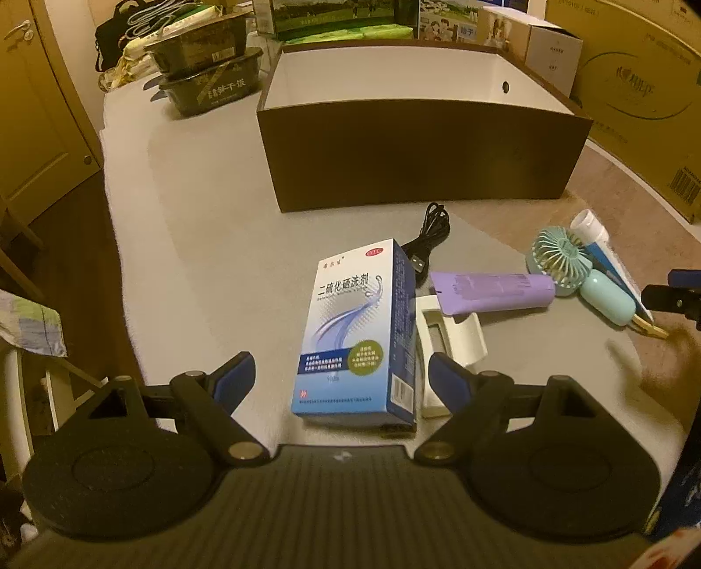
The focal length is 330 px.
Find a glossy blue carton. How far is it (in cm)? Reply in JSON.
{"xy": [355, 333], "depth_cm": 19.3}
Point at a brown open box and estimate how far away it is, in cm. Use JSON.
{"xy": [421, 158], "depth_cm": 28.6}
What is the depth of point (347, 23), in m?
0.508
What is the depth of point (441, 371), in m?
0.122
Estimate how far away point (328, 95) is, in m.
0.450
